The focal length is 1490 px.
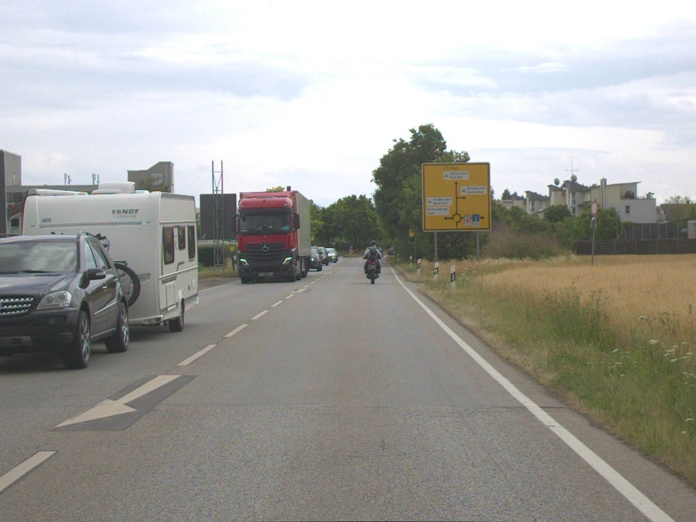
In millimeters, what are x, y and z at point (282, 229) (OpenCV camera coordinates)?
(-2832, -1364, 64831)

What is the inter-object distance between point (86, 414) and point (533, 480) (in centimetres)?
501

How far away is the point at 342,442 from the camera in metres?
11.3

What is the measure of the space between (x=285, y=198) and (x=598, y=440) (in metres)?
53.9

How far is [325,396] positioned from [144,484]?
558cm

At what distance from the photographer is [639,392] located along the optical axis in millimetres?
14247

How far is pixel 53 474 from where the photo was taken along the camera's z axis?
9685mm

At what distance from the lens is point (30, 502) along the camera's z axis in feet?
28.6

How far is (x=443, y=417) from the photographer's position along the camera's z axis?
1308 centimetres

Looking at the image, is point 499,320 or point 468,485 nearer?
point 468,485

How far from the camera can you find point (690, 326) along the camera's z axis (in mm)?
17279

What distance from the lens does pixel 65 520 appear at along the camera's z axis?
8124 mm

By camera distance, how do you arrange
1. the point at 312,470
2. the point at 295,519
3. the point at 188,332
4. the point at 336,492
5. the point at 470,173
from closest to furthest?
the point at 295,519, the point at 336,492, the point at 312,470, the point at 188,332, the point at 470,173

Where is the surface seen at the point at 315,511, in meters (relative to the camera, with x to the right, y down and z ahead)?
(-0.18, 1.40, 8.41)

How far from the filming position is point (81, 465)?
10097mm

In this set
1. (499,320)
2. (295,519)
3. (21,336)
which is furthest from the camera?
(499,320)

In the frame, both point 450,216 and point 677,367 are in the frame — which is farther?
point 450,216

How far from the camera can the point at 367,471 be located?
9.90 m

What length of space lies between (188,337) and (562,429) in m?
12.8

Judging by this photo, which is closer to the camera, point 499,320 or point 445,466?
point 445,466

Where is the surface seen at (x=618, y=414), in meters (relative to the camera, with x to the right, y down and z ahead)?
(2.37, 1.33, 13.03)

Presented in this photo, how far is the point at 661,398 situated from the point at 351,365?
555cm

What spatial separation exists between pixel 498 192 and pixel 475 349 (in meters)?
55.7
